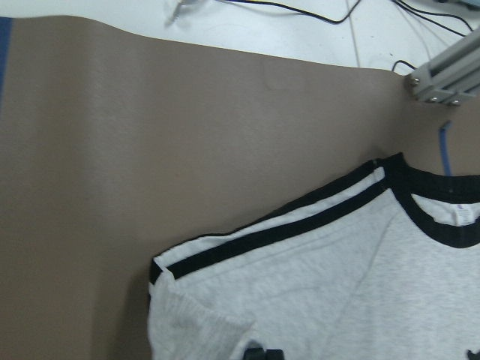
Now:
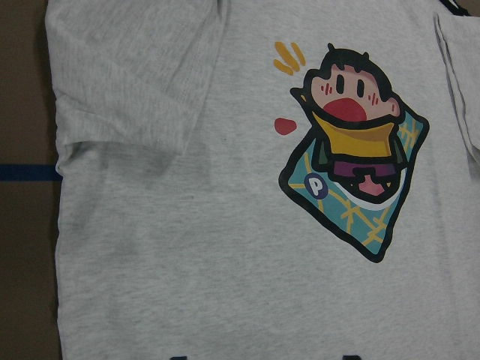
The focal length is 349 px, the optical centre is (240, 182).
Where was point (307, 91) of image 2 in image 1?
out of view
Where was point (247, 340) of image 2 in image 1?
out of view
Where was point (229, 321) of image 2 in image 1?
out of view
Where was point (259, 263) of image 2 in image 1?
out of view
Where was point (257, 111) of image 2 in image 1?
out of view
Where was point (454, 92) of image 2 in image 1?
out of view
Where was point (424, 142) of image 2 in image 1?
out of view
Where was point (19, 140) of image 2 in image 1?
out of view
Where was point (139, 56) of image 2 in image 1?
out of view
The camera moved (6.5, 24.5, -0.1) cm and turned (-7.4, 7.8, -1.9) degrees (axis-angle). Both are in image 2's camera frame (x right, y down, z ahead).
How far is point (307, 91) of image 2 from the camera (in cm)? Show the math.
Same point in image 1: out of view, so can't triangulate
Depth ≈ 32.0 cm
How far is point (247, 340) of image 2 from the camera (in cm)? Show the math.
Same point in image 1: out of view, so can't triangulate
Depth ≈ 25.7 cm
